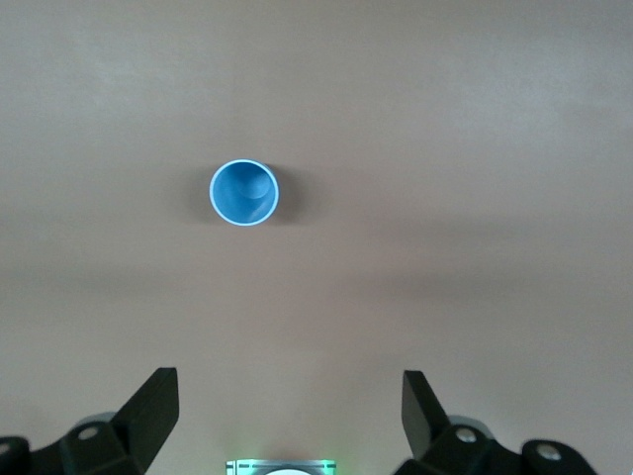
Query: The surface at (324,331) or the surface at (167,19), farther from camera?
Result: surface at (324,331)
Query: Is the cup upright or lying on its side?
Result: Upright.
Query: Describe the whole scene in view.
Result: A blue cup stands on a plain, light greyish-beige surface, seen from above. Two black gripper fingers reach in from the bottom corners, and a pale green-edged part shows between them at the bottom edge. The rest of the surface is clear.
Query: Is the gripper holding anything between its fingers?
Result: No, nothing.
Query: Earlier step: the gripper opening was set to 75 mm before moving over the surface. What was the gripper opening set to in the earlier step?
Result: The gripper opening was set to 75 mm.
